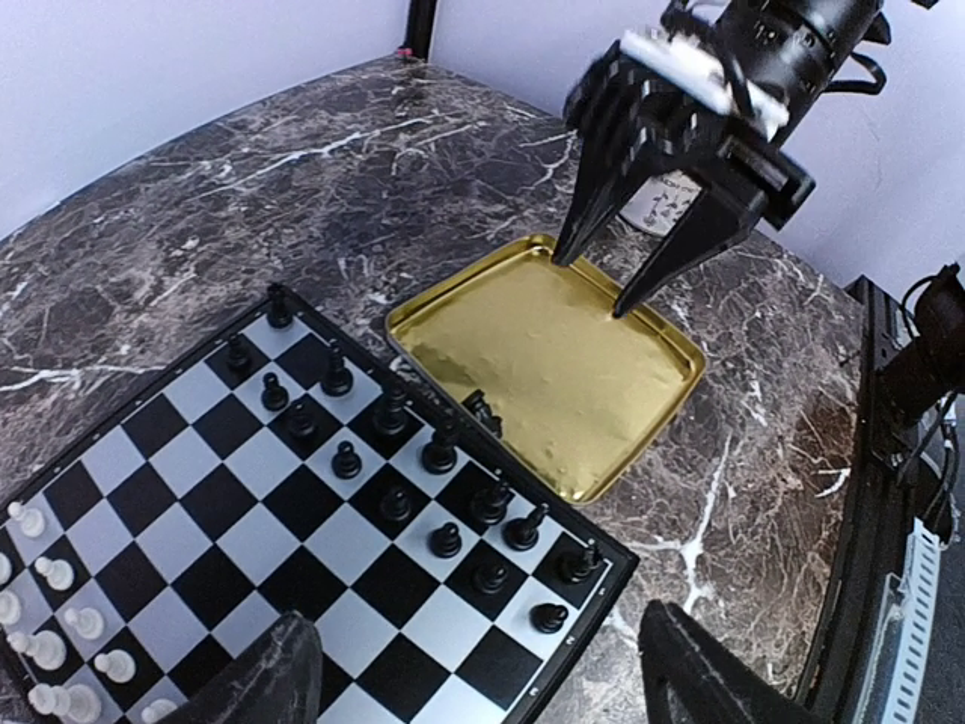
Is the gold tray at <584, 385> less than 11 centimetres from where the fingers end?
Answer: no
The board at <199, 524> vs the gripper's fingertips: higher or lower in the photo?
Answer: higher
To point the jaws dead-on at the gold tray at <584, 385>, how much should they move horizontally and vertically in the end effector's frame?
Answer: right 7.2 centimetres, then down 6.4 centimetres
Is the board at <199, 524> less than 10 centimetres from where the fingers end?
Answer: no
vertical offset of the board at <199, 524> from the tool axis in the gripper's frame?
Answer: down 7.9 centimetres
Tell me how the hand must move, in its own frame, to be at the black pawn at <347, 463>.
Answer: left 6.5 centimetres, then down 6.2 centimetres, then forward 14.8 centimetres
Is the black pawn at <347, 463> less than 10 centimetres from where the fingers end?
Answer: no
